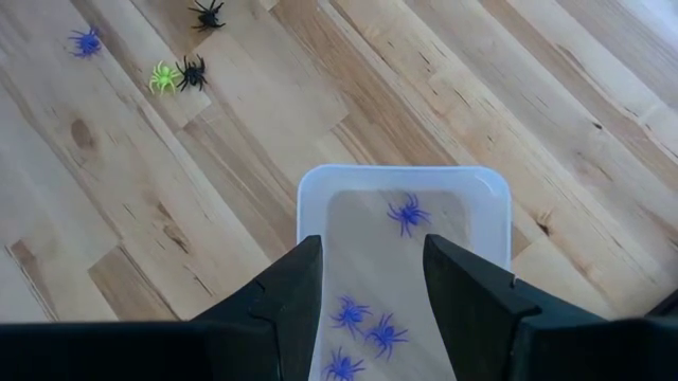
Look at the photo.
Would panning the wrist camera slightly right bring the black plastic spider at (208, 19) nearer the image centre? No
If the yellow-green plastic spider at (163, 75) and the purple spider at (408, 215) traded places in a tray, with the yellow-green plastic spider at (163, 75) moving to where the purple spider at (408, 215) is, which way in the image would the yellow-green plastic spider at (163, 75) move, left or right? Right
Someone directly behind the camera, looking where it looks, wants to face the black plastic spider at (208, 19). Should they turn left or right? Left
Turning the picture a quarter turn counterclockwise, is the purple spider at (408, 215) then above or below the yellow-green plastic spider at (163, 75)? Above
